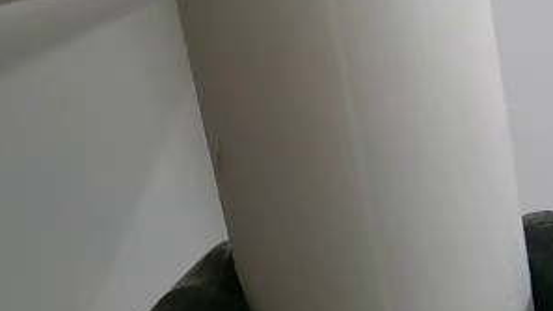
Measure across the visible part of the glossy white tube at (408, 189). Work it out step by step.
Physical span ≈ 2.9 cm
Edge pixels: (228, 217), (512, 174)
Span in pixels = √((512 - 228)² + (217 - 174)²) = 287 px
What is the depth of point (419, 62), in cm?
7.0
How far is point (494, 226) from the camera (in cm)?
7.2
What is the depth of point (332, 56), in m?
0.07
